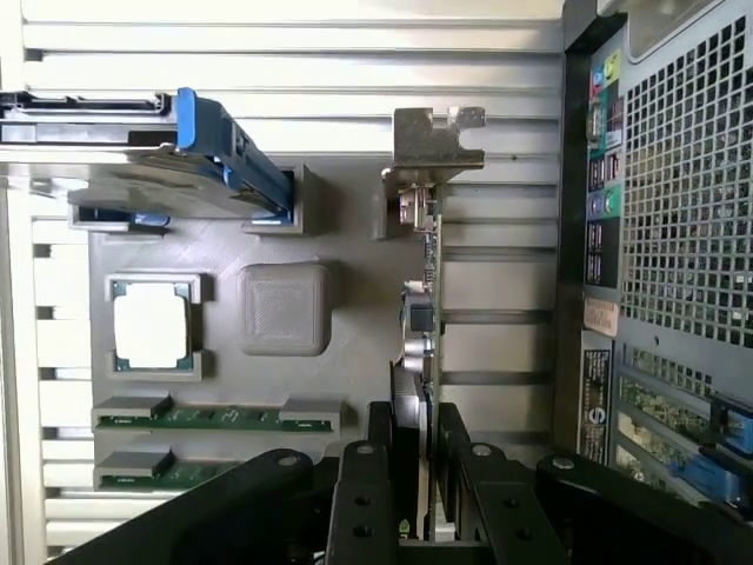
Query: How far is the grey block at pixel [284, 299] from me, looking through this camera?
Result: Approx. 14.3 centimetres.
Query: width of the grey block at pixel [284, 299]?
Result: Approx. 2.8 centimetres.
